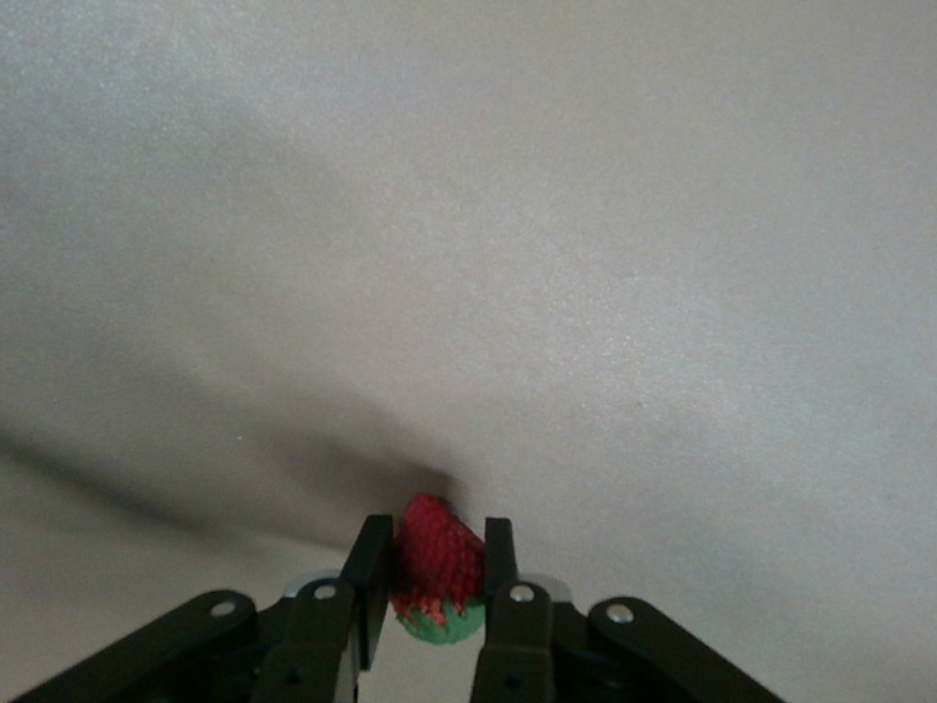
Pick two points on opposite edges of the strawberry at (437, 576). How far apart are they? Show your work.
Real size ≈ 3.4 cm
Endpoints: (435, 626), (442, 501)
Apparent size = √((442 - 435)² + (626 - 501)²) = 125 px
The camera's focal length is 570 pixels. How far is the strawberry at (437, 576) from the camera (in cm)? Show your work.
Depth = focal length × real size / apparent size = 570 × 3.4 / 125 = 15.5 cm
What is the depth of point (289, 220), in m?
0.148
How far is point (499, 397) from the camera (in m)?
0.167
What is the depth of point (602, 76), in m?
0.155
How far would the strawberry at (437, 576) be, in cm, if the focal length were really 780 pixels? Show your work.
Depth = focal length × real size / apparent size = 780 × 3.4 / 125 = 21.2 cm
